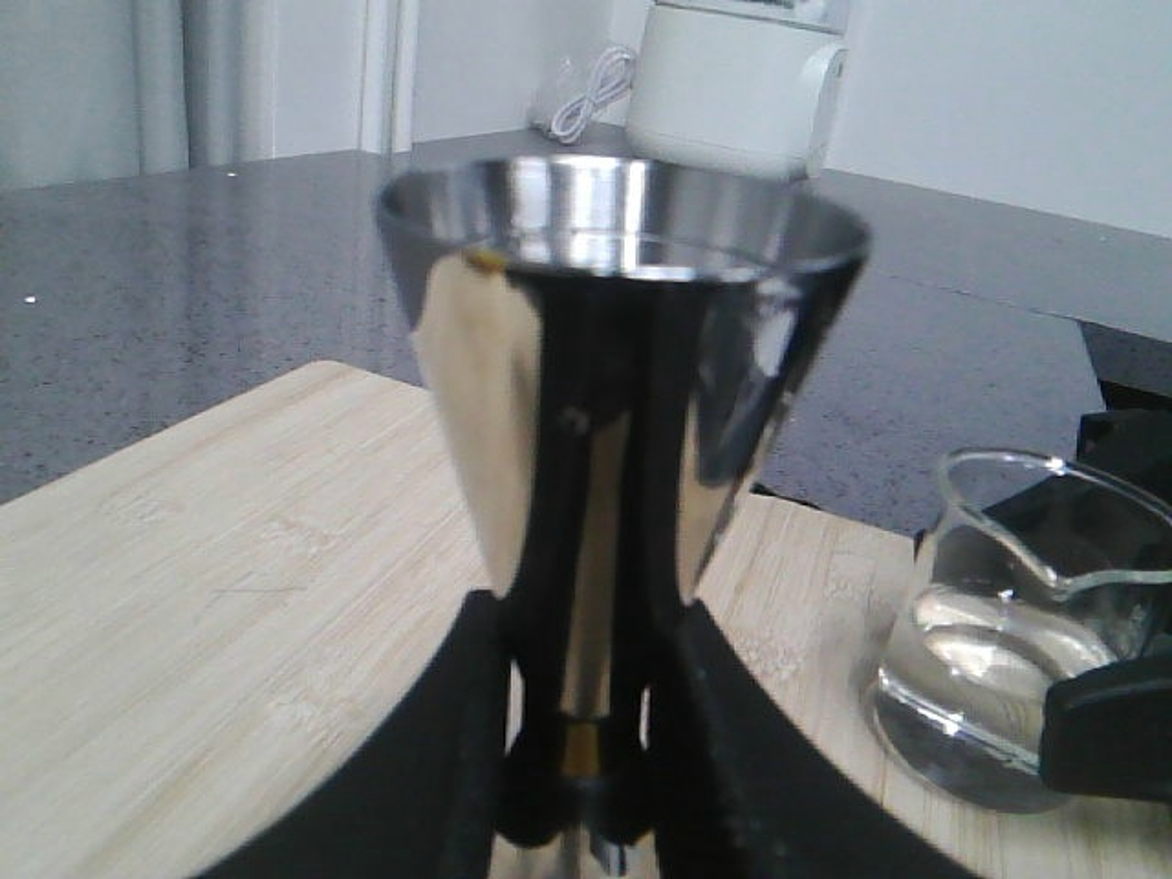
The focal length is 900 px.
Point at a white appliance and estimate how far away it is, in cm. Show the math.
Location: (738, 77)
Edge pixels: (640, 65), (835, 97)
Apparent size = √((835 - 640)² + (97 - 65)²) = 198 px
Real size ≈ 20.3 cm
Distance = focal length × real size / apparent size = 900 × 20.3 / 198 = 92.3 cm
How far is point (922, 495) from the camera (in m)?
0.359
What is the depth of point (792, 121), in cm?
90.2
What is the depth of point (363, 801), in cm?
6.7
